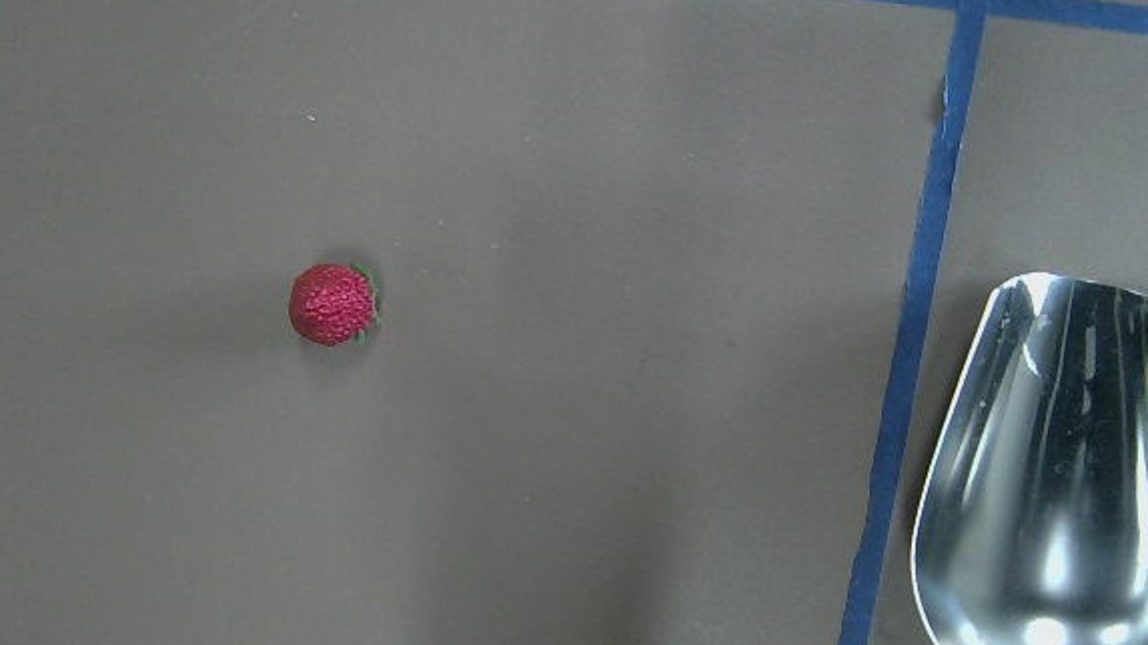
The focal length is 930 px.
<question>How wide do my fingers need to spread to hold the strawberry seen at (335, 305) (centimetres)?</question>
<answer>My estimate is 3 cm.</answer>
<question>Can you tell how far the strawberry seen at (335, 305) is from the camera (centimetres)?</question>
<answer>Estimated at 34 cm.</answer>
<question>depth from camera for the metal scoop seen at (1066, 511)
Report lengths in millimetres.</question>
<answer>302 mm from the camera.</answer>
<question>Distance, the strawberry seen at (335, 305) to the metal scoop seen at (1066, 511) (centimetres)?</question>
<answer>~26 cm</answer>
